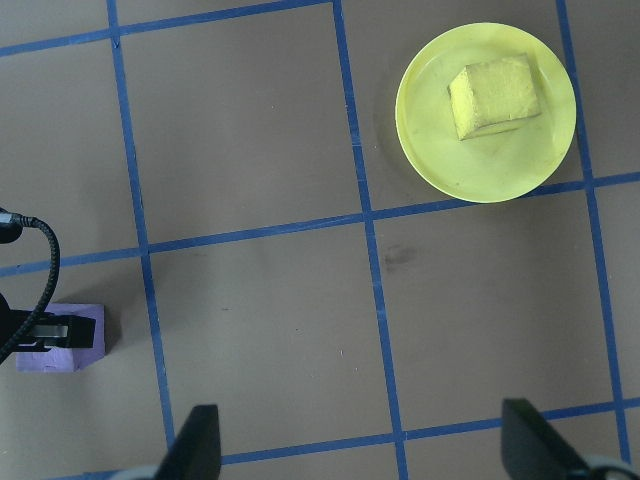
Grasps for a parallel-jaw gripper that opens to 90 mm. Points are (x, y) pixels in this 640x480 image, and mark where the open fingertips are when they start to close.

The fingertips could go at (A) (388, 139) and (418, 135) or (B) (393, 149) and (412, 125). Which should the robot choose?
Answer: A

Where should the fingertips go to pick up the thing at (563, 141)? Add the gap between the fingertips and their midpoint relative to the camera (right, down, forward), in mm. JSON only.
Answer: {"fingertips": [[519, 164], [541, 193]], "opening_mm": 39, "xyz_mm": [219, -64, 491]}

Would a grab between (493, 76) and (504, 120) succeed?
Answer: No

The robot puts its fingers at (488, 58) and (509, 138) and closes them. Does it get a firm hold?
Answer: Yes

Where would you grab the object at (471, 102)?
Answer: [[473, 62], [519, 135]]

